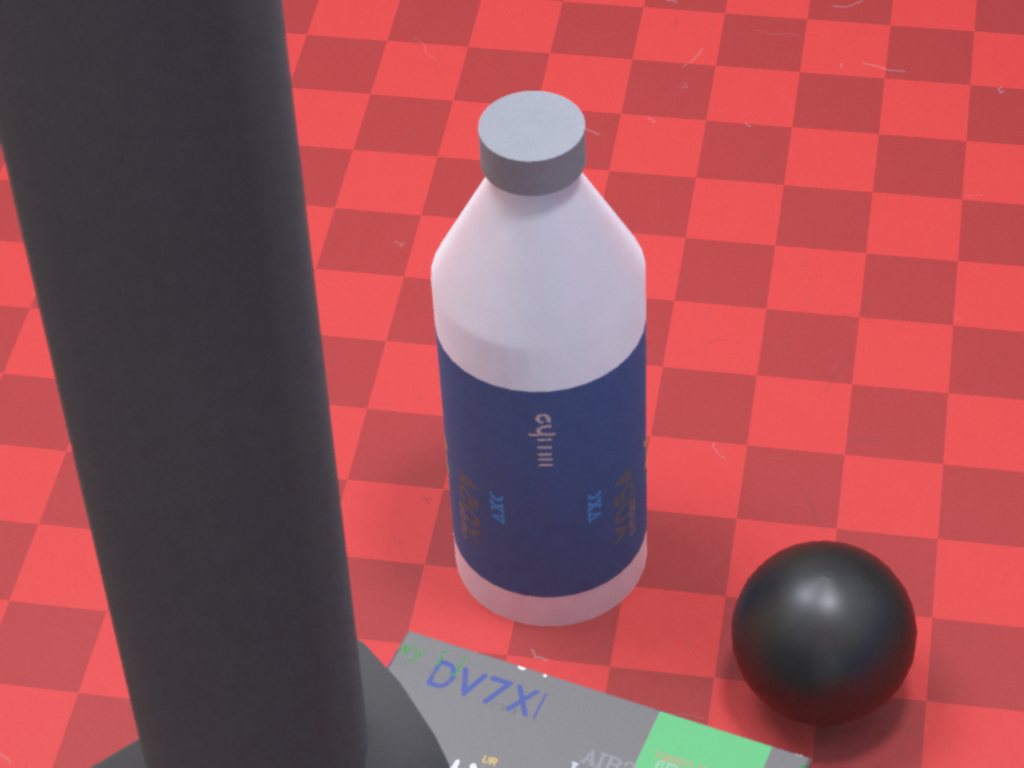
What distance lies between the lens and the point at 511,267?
0.734m

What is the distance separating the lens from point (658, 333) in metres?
0.924

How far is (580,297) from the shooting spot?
2.424ft

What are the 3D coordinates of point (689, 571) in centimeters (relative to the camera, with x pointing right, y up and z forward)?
(5.8, -6.2, 84.9)

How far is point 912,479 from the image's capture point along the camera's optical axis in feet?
2.862

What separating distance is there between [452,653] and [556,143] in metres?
0.146

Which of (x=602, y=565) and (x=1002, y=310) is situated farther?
(x=1002, y=310)

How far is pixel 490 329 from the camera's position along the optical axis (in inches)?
29.25

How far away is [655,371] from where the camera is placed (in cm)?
91.2

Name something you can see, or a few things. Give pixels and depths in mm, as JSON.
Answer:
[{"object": "bottle", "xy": [543, 375], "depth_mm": 750}]

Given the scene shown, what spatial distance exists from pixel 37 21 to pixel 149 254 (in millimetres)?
50

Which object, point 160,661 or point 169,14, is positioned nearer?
point 169,14

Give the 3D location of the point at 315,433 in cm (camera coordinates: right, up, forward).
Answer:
(-3.7, -0.9, 48.2)

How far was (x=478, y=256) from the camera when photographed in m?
0.740

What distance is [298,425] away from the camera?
0.474 m

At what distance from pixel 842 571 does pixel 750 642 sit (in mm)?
35

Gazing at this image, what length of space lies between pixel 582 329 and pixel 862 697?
0.142m

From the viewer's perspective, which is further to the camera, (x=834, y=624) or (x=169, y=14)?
(x=834, y=624)
